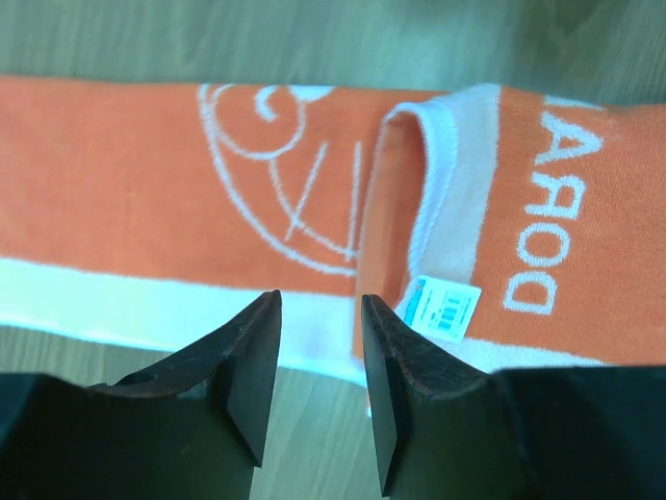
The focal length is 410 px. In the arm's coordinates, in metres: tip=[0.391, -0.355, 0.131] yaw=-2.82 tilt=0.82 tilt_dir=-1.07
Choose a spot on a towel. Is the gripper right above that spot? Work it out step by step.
Towel: pixel (160, 203)
Where the gripper would land: (357, 269)
Gap right in the picture ≈ -0.127 m
Gap up in the picture ≈ 0.040 m
Picture right, in the arm's axes = (cos(yaw), sin(yaw)) = (cos(-2.82), sin(-2.82)) = (-0.949, -0.316)
Picture up, in the arm's axes = (-sin(yaw), cos(yaw)) = (0.316, -0.949)
Move = gap right × picture right + gap up × picture up = -0.127 × (-0.949, -0.316) + 0.040 × (0.316, -0.949) = (0.133, 0.002) m
Goal = tip + move = (0.391, -0.355) + (0.133, 0.002) = (0.524, -0.353) m
Distance to move = √(0.133² + 0.002²) = 0.133 m
Lined up (within 0.02 m)? 0.133 ≥ 0.02, so no
